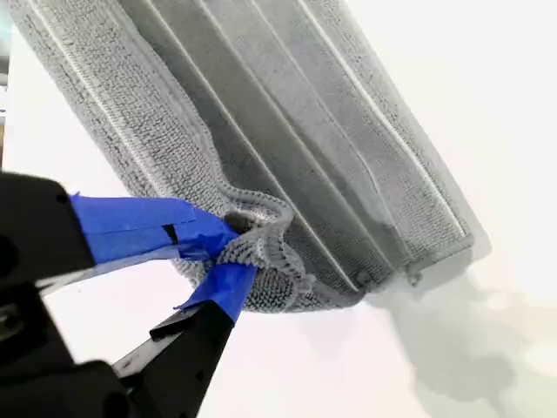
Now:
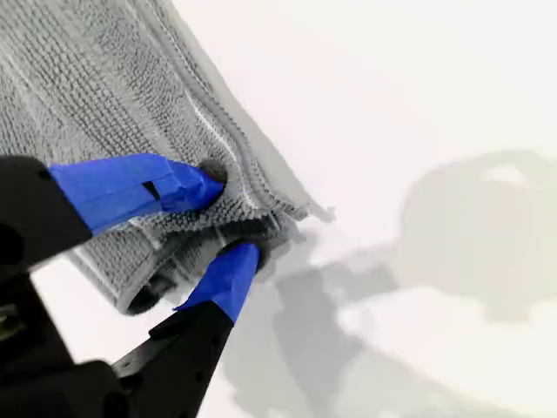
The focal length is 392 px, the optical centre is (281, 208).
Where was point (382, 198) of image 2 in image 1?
[541, 204]
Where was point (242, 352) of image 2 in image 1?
[410, 351]
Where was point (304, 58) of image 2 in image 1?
[460, 96]
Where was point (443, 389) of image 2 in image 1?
out of view
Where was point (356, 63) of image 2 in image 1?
[507, 94]
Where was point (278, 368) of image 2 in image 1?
[445, 368]
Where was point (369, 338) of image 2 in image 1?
[537, 339]
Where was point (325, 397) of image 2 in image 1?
[493, 397]
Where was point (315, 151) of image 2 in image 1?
[473, 169]
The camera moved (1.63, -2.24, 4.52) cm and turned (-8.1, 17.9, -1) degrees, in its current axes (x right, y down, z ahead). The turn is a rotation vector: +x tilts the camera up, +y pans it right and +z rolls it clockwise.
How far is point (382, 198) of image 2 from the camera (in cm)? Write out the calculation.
Same point in image 1: (541, 204)
Lens distortion: small
Corrected for the turn = (541, 204) rotated by (8.1, -17.9, 1) degrees = (393, 155)
Shift in y = 155 - 198 = -43 px
Pixels from centre = 155 - 208 = -53 px
Depth = (focal length × move down - pixels from centre × move ahead) / shift = (392 × (-2.24) - (-53) × 4.52) / (-43) = (-878.08 - (-239.56)) / (-43) = -638.52 / (-43) = 14.8 cm
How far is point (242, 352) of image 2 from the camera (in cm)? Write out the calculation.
Same point in image 1: (410, 351)
Lens distortion: small
Corrected for the turn = (410, 351) rotated by (8.1, -17.9, 1) degrees = (279, 286)
Shift in y = 286 - 352 = -66 px
Pixels from centre = 286 - 208 = 78 px
Depth = (focal length × move down - pixels from centre × move ahead) / shift = (392 × (-2.24) - 78 × 4.52) / (-66) = (-878.08 - 352.56) / (-66) = -1230.64 / (-66) = 18.6 cm
